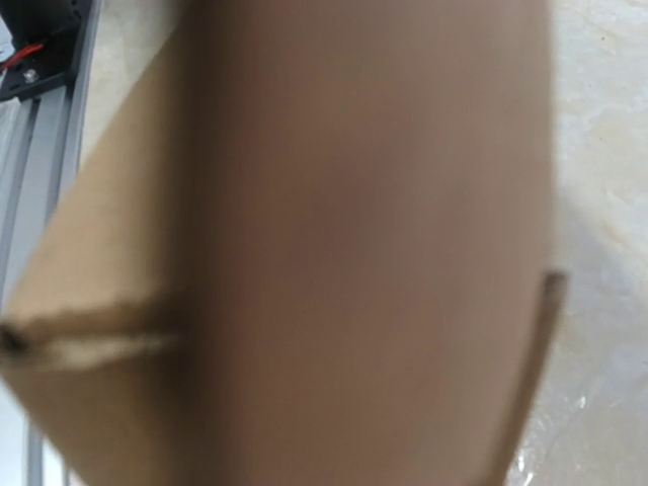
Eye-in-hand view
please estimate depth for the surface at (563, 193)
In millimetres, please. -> 232mm
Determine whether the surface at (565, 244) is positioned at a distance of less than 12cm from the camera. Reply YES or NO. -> NO
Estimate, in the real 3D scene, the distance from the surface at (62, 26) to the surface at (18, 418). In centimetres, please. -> 35.5cm
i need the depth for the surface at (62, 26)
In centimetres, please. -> 41.0cm
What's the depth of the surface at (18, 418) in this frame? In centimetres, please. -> 19.9cm
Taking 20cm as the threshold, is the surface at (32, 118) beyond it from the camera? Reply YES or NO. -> YES
